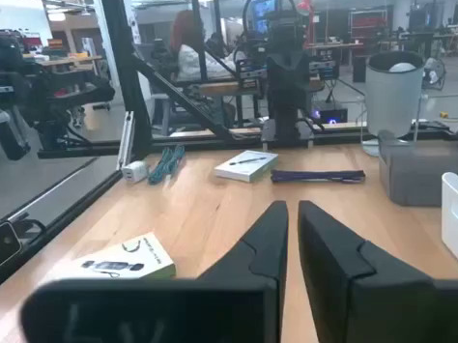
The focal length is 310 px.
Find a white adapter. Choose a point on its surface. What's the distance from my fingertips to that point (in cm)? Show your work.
Where the fingertips would meet: at (291, 222), depth ≈ 10.9 cm
White adapter: at (134, 172), depth ≈ 61.2 cm
Ahead = object depth - fingertip depth = 61.2 - 10.9 = 50.3 cm
Right of the fingertips ≈ -25.7 cm
Down from the fingertips ≈ -1.2 cm
Distance = √(ahead² + right² + down²) = √(50.3² + (-25.7)² + (-1.2)²) = 56.5 cm
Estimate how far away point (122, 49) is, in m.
0.69
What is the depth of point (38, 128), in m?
0.76
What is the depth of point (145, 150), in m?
0.77
